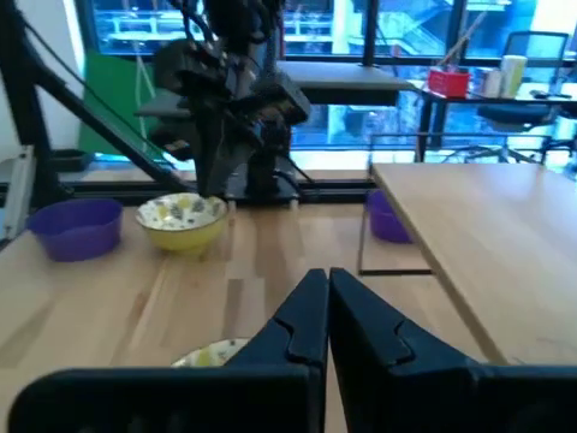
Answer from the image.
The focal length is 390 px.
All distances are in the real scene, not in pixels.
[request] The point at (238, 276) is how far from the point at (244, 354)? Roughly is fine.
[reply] 17 inches
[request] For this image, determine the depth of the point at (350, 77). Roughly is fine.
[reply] 48 inches
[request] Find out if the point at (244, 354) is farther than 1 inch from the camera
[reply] Yes
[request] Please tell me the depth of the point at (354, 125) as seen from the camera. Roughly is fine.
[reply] 131 inches
